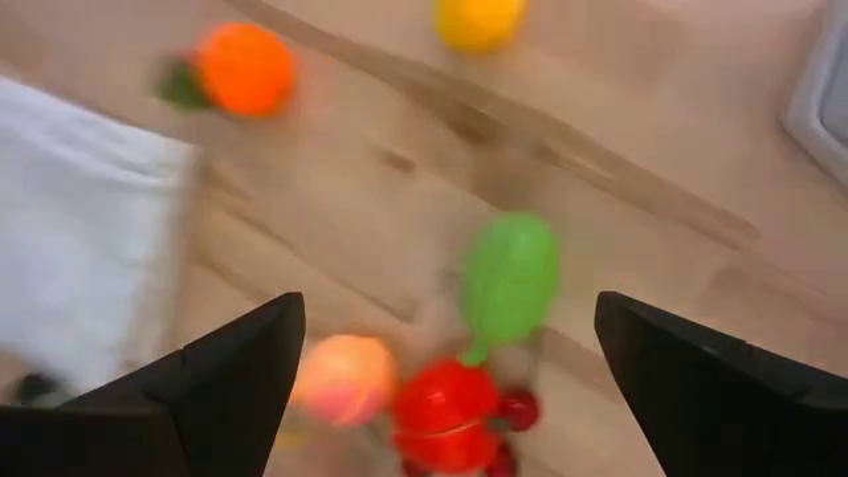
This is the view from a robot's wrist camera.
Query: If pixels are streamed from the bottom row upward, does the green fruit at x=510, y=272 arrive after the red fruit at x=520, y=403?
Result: Yes.
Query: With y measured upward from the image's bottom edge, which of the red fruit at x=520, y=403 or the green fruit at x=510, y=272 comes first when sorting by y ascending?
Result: The red fruit.
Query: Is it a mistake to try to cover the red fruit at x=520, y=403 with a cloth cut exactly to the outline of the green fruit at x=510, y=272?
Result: No.
